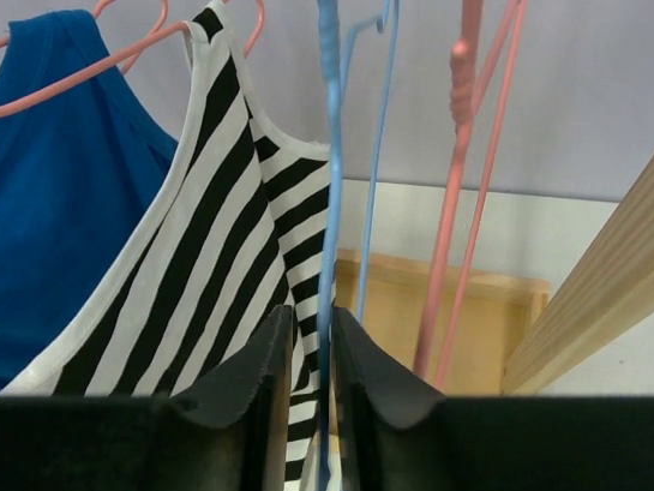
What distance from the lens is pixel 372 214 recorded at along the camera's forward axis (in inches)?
26.66

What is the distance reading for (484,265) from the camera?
621 millimetres

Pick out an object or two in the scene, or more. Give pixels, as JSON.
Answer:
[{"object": "bare light-blue wire hanger", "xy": [335, 178]}]

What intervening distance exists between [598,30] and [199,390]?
0.482 m

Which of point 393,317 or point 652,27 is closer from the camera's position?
point 652,27

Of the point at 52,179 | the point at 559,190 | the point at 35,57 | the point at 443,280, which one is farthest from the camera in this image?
the point at 559,190

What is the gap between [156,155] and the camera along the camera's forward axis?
0.405m

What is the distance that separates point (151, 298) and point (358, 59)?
35.3cm

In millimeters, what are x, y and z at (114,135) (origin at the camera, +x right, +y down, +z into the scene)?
(-164, -85, 358)

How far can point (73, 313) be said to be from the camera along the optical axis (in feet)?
1.215

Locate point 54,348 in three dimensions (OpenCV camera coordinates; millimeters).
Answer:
(-143, 54, 240)

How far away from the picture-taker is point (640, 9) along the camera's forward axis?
1.303 ft

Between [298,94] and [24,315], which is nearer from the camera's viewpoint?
[24,315]

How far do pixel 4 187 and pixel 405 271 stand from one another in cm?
43.0

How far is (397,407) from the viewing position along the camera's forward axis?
7.2 centimetres

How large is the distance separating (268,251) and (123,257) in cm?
13.5

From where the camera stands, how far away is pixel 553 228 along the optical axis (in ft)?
2.053

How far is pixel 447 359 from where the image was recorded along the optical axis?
56.0 centimetres
